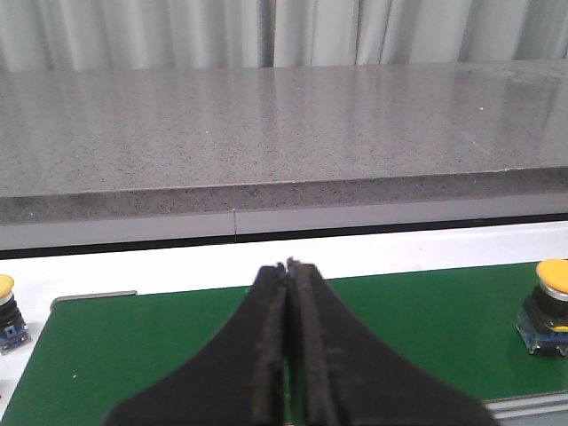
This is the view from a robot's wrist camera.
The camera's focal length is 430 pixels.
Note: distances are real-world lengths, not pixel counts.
<question>distance between the spot at pixel x=529, y=15 and the spot at pixel x=116, y=371? Round it.</question>
<answer>125 centimetres.</answer>
<question>camera to the spot at pixel x=116, y=371 distance pls
Round it.</question>
<answer>35 centimetres.</answer>
<question>Give an estimate of the distance between the spot at pixel x=50, y=246 and the spot at pixel x=526, y=42. Round it.</question>
<answer>122 centimetres.</answer>
<question>Tell me if the spot at pixel x=256, y=265 is nearer to the camera than 100 centimetres.</question>
<answer>Yes.</answer>
<question>If you stretched a string from the spot at pixel x=256, y=265 straight to the spot at pixel x=556, y=392, how long would it be? Round it.</question>
<answer>34 centimetres.</answer>
<question>Determine whether the spot at pixel x=529, y=15 or the spot at pixel x=9, y=356 is closer to the camera.</question>
<answer>The spot at pixel x=9, y=356.</answer>
